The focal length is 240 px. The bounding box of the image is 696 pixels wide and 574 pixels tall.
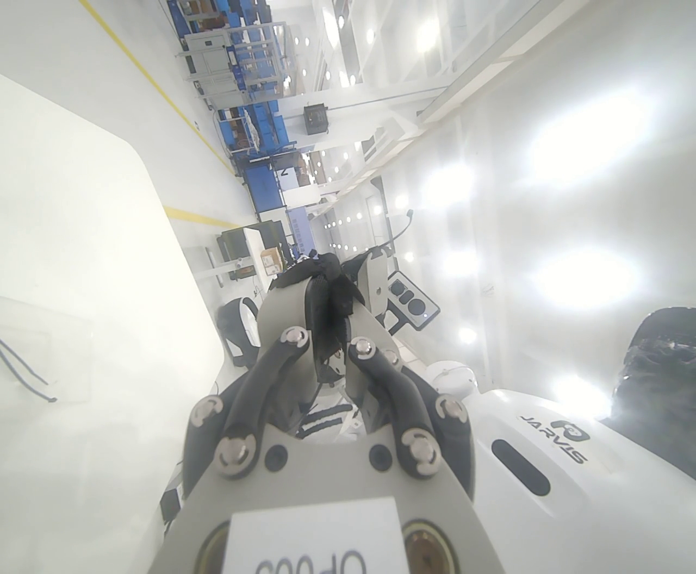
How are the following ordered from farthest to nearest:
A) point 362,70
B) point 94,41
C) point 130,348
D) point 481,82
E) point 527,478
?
point 362,70 > point 481,82 > point 94,41 > point 130,348 > point 527,478

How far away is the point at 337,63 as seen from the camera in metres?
6.673

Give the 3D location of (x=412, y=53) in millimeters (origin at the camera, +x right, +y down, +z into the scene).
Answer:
(1928, -5748, 6015)

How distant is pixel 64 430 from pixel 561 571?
50.9cm

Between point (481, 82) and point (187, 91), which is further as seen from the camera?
point (481, 82)

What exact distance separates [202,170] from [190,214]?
126.2cm

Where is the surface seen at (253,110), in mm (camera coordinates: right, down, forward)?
(-1841, -3970, 5497)

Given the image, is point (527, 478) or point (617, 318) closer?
point (527, 478)

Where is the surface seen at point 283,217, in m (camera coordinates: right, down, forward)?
(-1.527, -2.004, 7.127)

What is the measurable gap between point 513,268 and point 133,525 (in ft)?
22.034

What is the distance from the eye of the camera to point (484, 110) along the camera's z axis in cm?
535.1

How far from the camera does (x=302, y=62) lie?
625.7cm

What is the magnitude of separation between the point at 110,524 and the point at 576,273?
247.00 inches

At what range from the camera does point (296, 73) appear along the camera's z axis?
601.4 centimetres

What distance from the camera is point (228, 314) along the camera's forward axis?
2.516 m

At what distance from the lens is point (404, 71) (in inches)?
248.20

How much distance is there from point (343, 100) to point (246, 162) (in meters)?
2.993

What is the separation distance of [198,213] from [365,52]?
24.051 ft

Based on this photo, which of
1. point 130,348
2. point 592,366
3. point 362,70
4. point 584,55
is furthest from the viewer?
point 362,70

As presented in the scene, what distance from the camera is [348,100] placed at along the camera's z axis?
6.294m

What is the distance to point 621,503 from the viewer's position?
0.237m

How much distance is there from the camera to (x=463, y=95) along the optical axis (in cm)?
555.8

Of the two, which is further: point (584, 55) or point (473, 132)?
point (473, 132)
